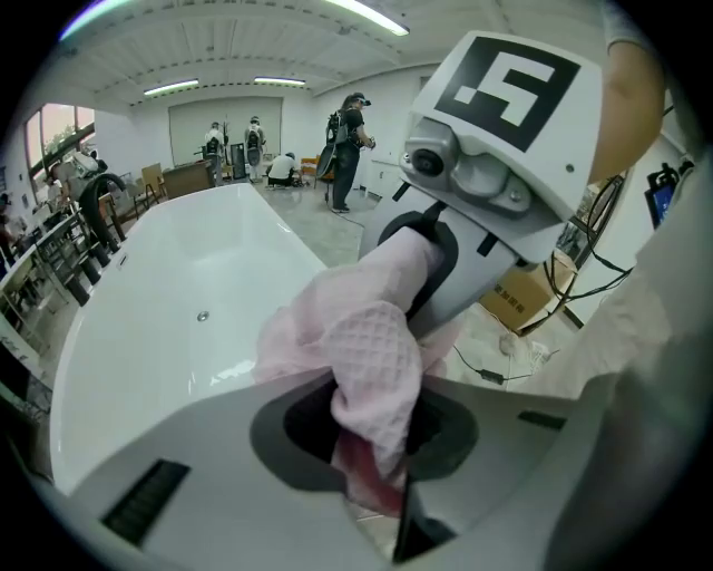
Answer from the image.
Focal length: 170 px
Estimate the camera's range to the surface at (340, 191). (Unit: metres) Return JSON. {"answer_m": 2.34}
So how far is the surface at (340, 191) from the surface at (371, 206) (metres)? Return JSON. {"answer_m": 0.78}
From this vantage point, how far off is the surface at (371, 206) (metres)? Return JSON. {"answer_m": 2.92}
